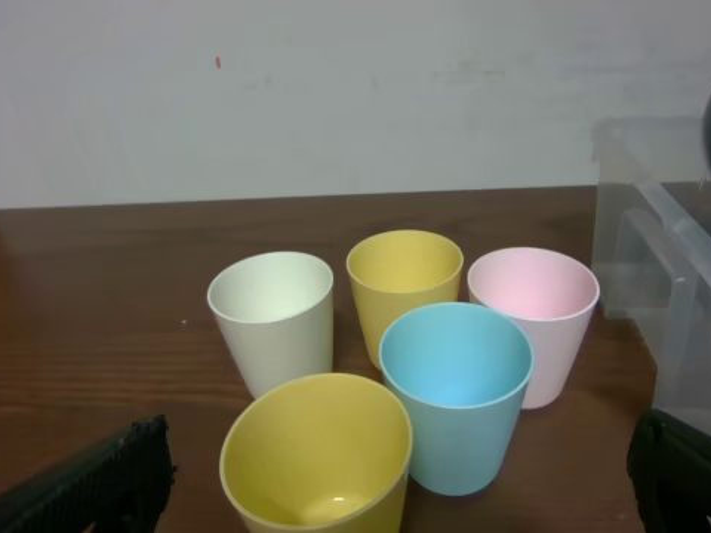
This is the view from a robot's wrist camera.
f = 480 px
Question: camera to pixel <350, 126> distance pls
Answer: 55.2 cm

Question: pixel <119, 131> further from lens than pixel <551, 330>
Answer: Yes

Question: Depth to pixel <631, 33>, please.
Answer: 48.1 cm

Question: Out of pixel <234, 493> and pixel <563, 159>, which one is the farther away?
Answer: Pixel <563, 159>

